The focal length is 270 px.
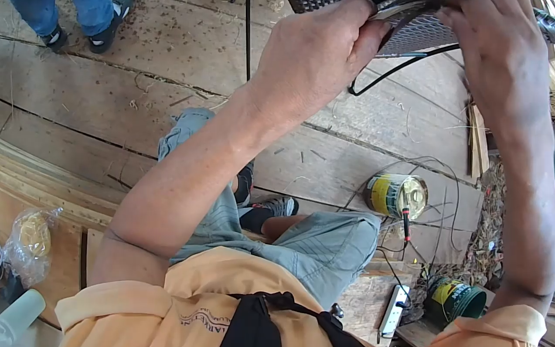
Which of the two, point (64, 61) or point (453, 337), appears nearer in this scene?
point (453, 337)

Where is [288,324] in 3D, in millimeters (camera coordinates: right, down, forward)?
(10, 175, 275)

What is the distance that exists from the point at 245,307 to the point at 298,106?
8.22 inches

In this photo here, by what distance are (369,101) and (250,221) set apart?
2.199ft

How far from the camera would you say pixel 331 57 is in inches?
6.44

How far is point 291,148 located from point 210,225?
1.704 feet

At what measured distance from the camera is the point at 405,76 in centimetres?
107.4

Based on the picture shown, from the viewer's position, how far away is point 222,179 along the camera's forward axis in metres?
0.226

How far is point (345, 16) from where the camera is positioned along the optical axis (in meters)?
0.153

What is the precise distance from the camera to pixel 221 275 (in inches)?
14.35

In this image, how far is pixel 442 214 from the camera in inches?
47.05

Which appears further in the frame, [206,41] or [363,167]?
[363,167]

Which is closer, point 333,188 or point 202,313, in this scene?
point 202,313

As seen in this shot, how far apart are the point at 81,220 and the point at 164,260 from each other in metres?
0.459

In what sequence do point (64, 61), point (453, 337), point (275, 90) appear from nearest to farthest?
point (275, 90) → point (453, 337) → point (64, 61)

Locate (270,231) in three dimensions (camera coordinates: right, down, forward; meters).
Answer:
(-0.020, 0.168, 0.763)

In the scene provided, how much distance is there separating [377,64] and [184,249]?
41.23 inches

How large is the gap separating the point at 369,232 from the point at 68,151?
3.324 ft

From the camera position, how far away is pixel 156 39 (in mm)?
788

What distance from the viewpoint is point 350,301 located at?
2.284 ft

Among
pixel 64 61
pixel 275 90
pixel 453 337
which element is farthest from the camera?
pixel 64 61

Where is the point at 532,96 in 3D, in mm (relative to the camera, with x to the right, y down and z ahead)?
(159, -44, 104)

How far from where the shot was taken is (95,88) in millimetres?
740
